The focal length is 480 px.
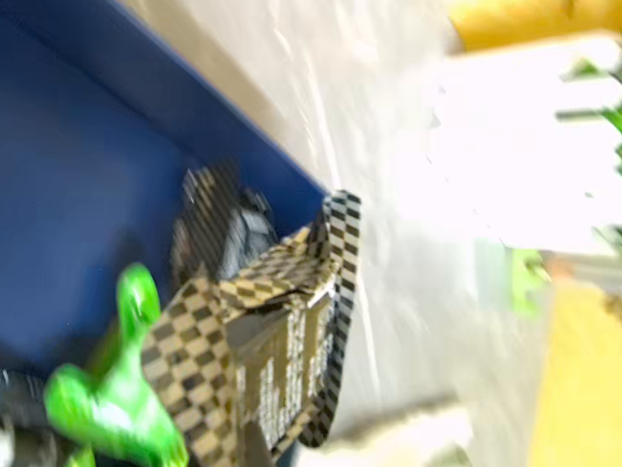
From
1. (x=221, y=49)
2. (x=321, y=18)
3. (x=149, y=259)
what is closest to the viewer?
(x=149, y=259)

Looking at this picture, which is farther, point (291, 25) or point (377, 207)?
point (377, 207)

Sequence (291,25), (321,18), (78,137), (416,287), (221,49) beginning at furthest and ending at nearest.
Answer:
(416,287), (321,18), (291,25), (221,49), (78,137)

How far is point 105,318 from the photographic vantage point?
18.1cm

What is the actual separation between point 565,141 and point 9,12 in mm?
356

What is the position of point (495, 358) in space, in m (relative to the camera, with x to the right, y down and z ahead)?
(0.185, 0.117, 0.559)

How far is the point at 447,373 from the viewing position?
18.18 inches

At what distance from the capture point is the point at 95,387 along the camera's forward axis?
6.54 inches

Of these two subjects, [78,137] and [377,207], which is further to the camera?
[377,207]

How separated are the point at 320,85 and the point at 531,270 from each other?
1.345 feet

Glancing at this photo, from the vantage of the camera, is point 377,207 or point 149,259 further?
point 377,207

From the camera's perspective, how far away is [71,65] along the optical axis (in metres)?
0.16

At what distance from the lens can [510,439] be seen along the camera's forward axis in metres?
0.61

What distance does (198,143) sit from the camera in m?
0.19

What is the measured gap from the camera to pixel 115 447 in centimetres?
17.7

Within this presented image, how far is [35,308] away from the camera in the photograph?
0.520ft

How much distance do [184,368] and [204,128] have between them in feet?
0.40

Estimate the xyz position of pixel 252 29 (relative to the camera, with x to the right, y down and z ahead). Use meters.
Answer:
(-0.031, -0.100, 0.238)

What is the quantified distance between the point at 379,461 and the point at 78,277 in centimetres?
25.8

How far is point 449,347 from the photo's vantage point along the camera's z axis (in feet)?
1.52

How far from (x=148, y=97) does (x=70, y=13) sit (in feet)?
0.14

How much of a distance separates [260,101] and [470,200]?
0.29 metres

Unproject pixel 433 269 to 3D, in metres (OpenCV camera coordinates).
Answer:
(0.098, 0.025, 0.430)
